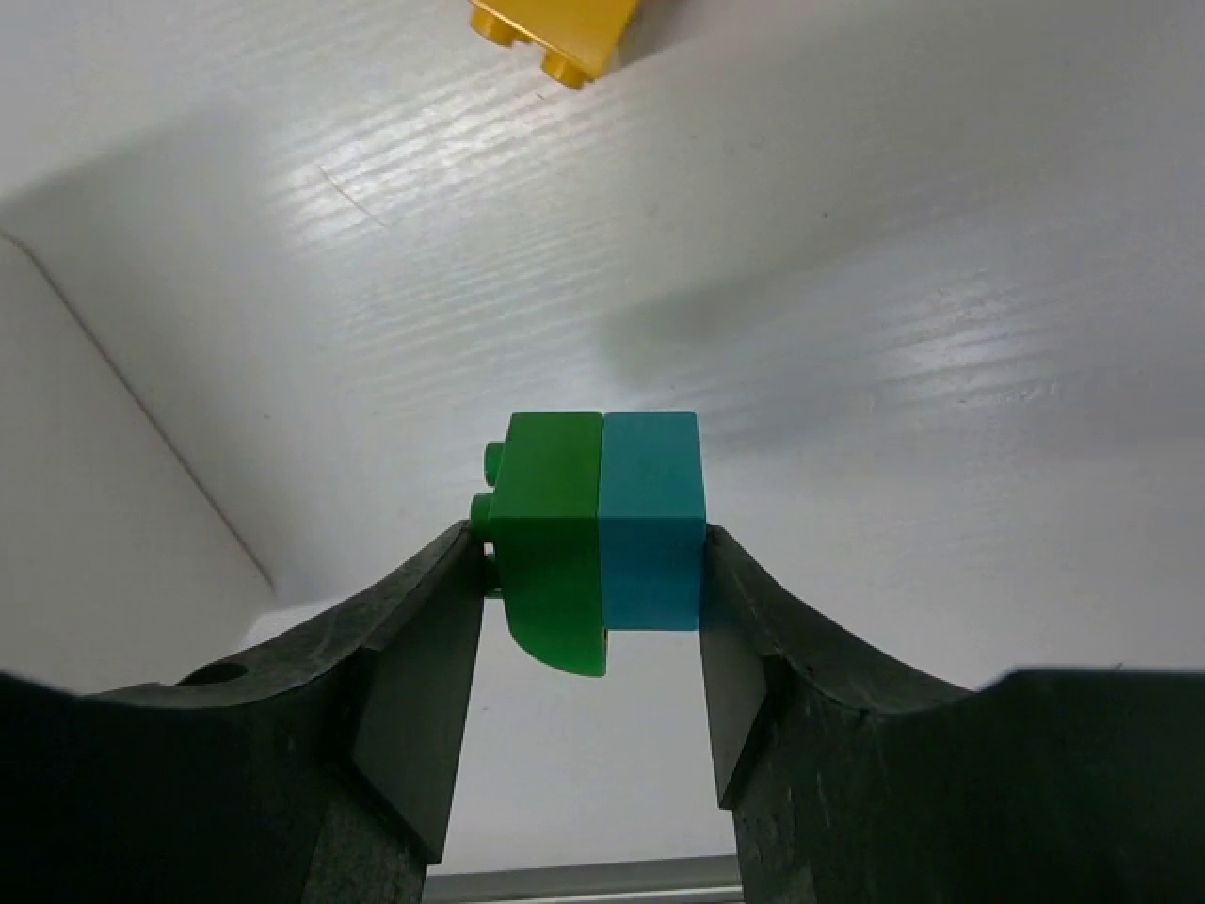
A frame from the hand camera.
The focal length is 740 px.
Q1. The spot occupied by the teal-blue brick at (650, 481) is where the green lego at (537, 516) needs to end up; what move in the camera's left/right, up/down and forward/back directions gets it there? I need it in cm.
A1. 2.0 cm right, then 0.6 cm up, then 0.6 cm forward

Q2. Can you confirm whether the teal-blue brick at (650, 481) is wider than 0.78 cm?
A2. yes

